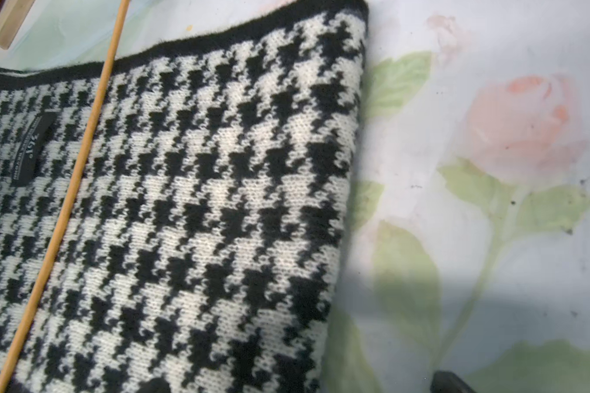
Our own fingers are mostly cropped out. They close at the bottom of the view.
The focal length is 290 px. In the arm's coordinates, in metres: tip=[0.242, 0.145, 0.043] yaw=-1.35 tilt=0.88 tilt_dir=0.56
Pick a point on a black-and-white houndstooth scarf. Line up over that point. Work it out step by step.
Black-and-white houndstooth scarf: at (189, 292)
Going straight down, the gripper lands at: (311, 381)
Offset right in the image ≈ -0.056 m
Offset up in the image ≈ 0.032 m
Image right, in the arm's axes = (cos(yaw), sin(yaw)) = (cos(-1.35), sin(-1.35)) = (0.219, -0.976)
Image up, in the arm's axes = (-sin(yaw), cos(yaw)) = (0.976, 0.219)
Move = offset right * image right + offset up * image up = -0.056 * (0.219, -0.976) + 0.032 * (0.976, 0.219) = (0.019, 0.062) m
Goal = tip + move = (0.242, 0.145) + (0.019, 0.062) = (0.261, 0.207) m
Distance to move = sqrt(0.019^2 + 0.062^2) = 0.065 m
Lined up before the move (within 0.02 m)? 0.065 >= 0.02, so no
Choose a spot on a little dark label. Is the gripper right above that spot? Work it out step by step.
Little dark label: at (34, 134)
Going straight down, the gripper lands at: (311, 381)
Offset right in the image ≈ -0.207 m
Offset up in the image ≈ 0.144 m
Image right, in the arm's axes = (cos(yaw), sin(yaw)) = (cos(-1.35), sin(-1.35)) = (0.219, -0.976)
Image up, in the arm's axes = (-sin(yaw), cos(yaw)) = (0.976, 0.219)
Move = offset right * image right + offset up * image up = -0.207 * (0.219, -0.976) + 0.144 * (0.976, 0.219) = (0.095, 0.234) m
Goal = tip + move = (0.242, 0.145) + (0.095, 0.234) = (0.337, 0.379) m
Distance to move = sqrt(0.095^2 + 0.234^2) = 0.253 m
Lined up (within 0.02 m)? 0.253 >= 0.02, so no
